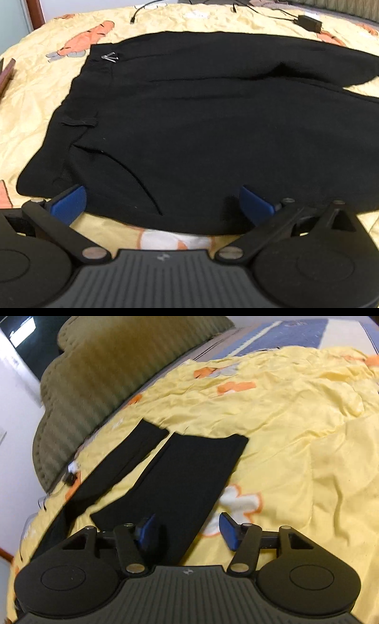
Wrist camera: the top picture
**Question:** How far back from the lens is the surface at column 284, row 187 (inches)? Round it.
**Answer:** 7 in

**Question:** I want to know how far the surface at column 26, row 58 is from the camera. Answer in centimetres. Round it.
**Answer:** 37 cm

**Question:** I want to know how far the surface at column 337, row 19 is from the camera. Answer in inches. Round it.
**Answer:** 25 in

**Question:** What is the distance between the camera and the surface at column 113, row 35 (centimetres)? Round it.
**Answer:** 43 cm

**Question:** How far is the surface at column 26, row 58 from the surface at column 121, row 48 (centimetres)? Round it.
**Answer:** 23 cm

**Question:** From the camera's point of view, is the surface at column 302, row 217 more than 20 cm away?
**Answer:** no

